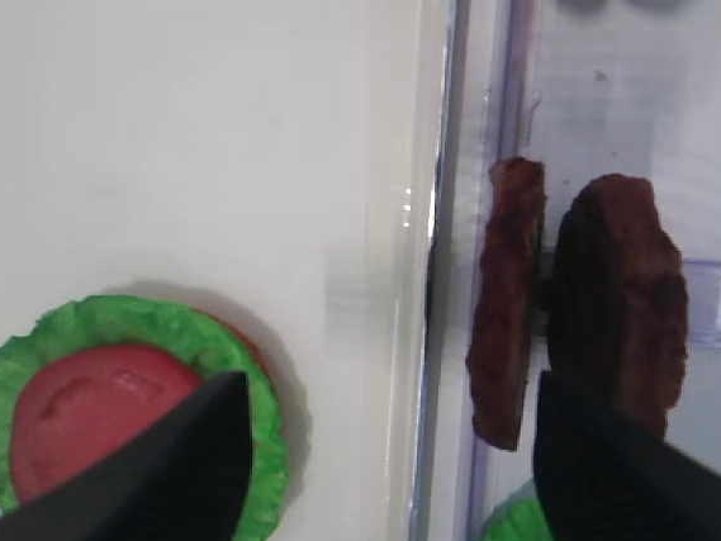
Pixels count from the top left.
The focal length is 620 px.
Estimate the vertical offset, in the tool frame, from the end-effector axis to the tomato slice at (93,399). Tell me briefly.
You'd move 54 mm down.
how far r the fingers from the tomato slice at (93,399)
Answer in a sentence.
The tomato slice at (93,399) lies roughly 151 mm from the fingertips.
